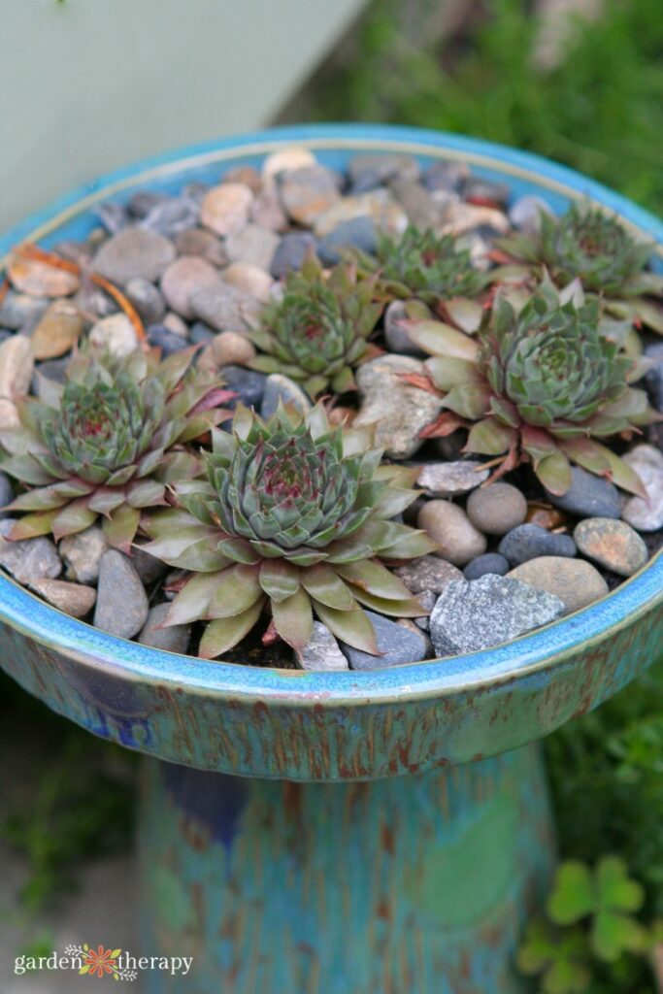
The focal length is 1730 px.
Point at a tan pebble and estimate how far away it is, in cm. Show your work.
Position in the image: (41, 279)
Edge pixels: (7, 270), (78, 287)
Size in the image = sqrt((78 - 7)**2 + (287 - 270)**2) = 73 px
Physical size ~ 2.9 cm
Distance = focal length * physical size / size in the image = 1730 * 2.9 / 73 = 68.7 cm
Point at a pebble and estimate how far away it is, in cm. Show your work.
Position in the image: (488, 613)
Edge pixels: (430, 626), (558, 598)
Size in the image = sqrt((558 - 430)**2 + (626 - 598)**2) = 131 px
Physical size ~ 4.3 cm
Distance = focal length * physical size / size in the image = 1730 * 4.3 / 131 = 56.8 cm
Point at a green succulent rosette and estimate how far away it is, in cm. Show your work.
Position in the image: (289, 532)
Edge pixels: (152, 553), (414, 496)
Size in the image = sqrt((414 - 152)**2 + (553 - 496)**2) = 268 px
Physical size ~ 8.9 cm
Distance = focal length * physical size / size in the image = 1730 * 8.9 / 268 = 57.5 cm
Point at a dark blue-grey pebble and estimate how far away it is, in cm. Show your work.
Position in the image: (387, 646)
Edge pixels: (344, 654), (424, 639)
Size in the image = sqrt((424 - 344)**2 + (654 - 639)**2) = 81 px
Physical size ~ 2.7 cm
Distance = focal length * physical size / size in the image = 1730 * 2.7 / 81 = 57.7 cm
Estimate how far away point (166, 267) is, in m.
0.703
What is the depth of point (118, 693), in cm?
55.1
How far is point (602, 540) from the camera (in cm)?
60.0
